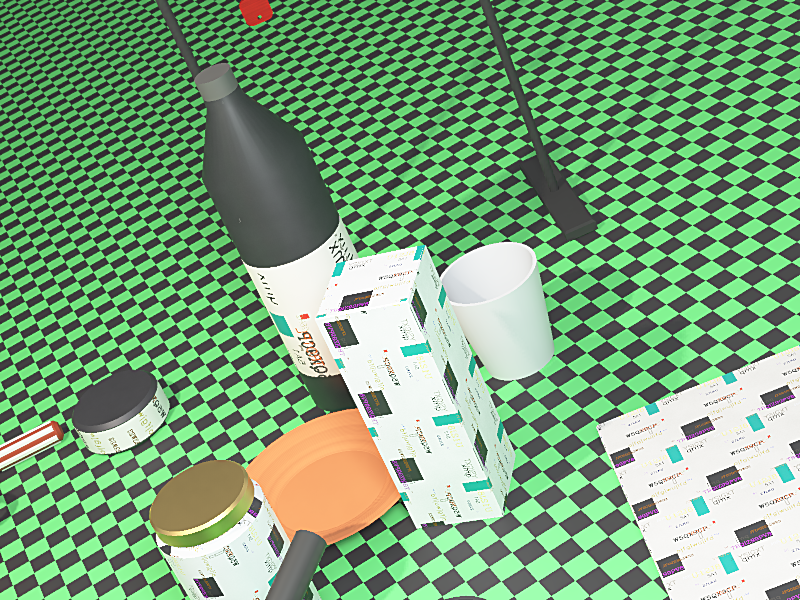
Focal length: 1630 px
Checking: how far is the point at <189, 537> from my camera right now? About 108.7 cm.
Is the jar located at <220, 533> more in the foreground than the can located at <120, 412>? Yes.
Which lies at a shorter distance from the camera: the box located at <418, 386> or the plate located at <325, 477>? The box.
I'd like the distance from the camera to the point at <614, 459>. About 118.7 cm.
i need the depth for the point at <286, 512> About 129.4 cm.
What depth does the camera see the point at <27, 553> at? About 138.6 cm.
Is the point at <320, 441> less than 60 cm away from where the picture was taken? No.
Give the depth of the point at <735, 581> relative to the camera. About 104.7 cm.
